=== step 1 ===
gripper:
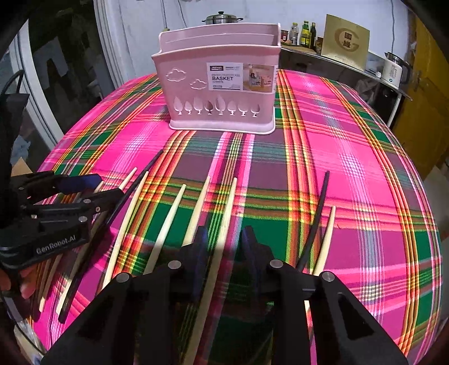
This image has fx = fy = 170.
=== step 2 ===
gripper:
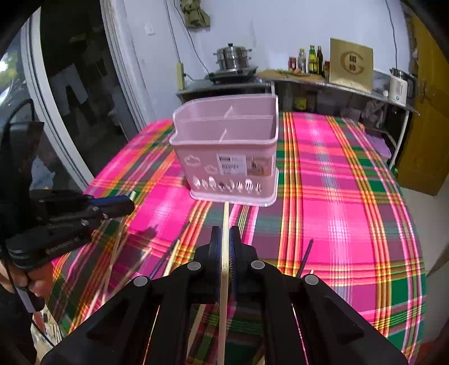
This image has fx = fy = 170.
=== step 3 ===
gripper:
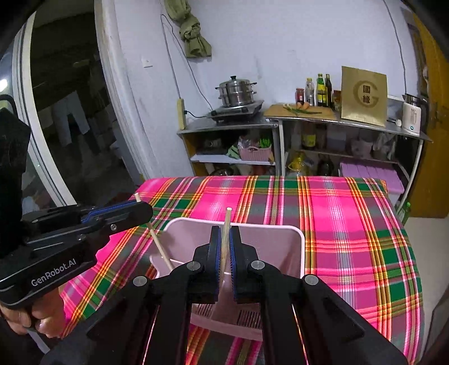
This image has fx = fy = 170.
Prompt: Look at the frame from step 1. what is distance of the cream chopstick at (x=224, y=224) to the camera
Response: 5.2 inches

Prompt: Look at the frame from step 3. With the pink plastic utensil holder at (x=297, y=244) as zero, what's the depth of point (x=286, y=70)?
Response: 34.9 inches

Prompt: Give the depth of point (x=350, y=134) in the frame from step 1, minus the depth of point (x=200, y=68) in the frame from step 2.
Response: -44.3 inches

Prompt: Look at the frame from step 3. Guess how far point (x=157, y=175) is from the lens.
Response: 46.7 inches

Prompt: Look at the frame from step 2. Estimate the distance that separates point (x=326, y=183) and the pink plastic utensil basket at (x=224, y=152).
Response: 7.4 inches

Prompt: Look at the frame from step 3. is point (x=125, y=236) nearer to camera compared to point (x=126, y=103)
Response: Yep

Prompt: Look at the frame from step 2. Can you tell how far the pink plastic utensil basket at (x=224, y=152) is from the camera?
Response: 8.2 inches

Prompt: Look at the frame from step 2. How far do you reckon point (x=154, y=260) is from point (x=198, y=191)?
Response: 5.2 inches

